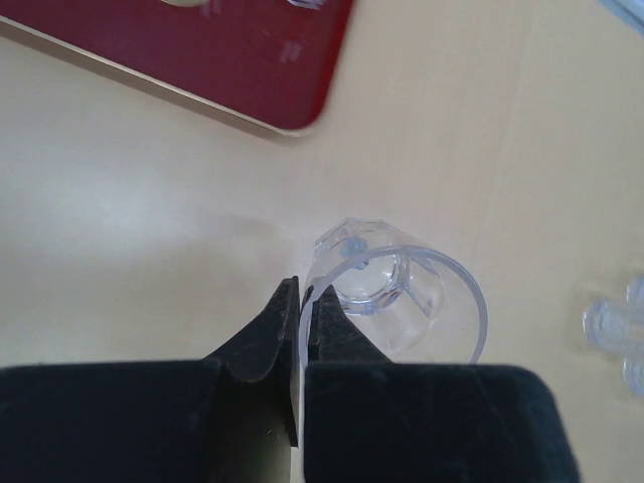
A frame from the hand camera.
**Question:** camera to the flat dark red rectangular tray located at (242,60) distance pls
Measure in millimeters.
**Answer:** 263

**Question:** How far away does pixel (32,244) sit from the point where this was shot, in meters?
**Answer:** 0.220

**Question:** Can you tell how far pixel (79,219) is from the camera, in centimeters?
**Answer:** 22.9

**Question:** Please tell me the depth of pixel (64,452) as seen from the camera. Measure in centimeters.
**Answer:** 3.0

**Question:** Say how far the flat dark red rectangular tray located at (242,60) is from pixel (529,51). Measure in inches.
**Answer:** 10.7

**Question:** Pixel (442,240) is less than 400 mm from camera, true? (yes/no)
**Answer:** yes

